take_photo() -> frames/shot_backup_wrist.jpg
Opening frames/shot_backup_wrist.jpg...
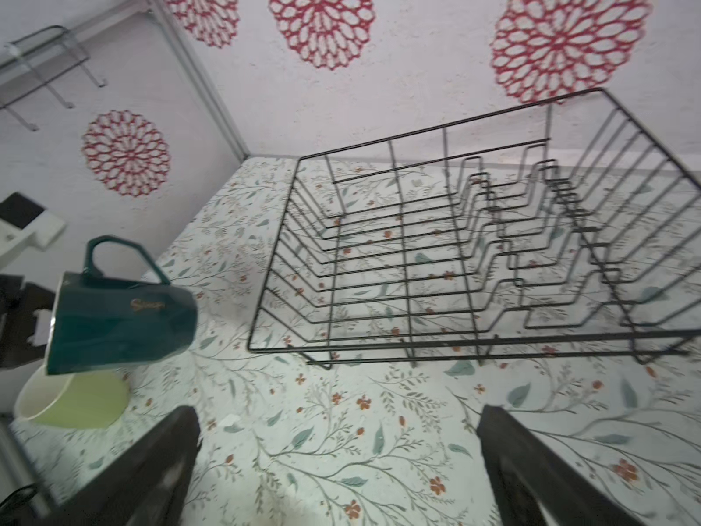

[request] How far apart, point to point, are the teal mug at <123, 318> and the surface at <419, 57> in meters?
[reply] 0.542
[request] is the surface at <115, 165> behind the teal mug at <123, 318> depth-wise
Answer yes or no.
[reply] yes
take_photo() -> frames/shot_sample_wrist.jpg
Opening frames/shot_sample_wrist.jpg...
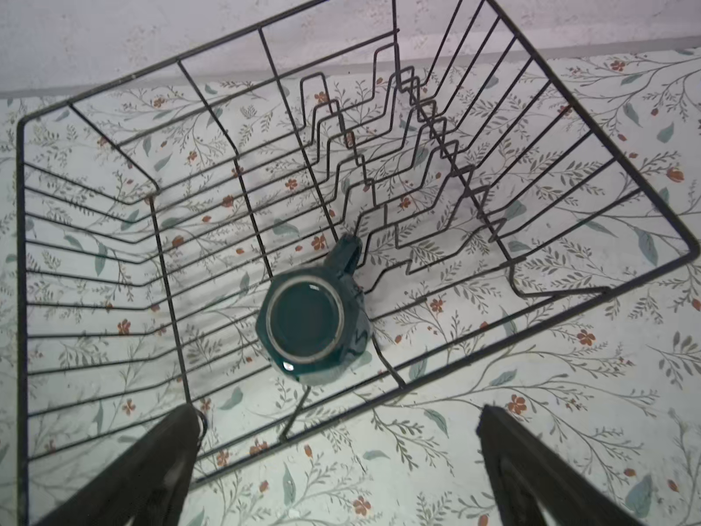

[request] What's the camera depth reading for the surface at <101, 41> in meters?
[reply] 0.394
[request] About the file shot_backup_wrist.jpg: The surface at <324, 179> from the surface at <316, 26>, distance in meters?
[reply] 0.264
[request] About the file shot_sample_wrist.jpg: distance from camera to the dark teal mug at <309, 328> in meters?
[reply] 0.172
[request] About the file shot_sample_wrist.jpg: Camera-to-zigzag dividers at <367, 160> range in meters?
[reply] 0.358
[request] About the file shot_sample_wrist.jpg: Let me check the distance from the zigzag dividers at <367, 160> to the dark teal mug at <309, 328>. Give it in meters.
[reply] 0.245
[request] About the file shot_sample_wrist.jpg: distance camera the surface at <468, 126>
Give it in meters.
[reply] 0.361
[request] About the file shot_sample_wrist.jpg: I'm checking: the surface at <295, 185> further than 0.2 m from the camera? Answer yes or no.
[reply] yes
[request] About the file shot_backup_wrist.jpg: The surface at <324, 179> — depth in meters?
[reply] 0.655
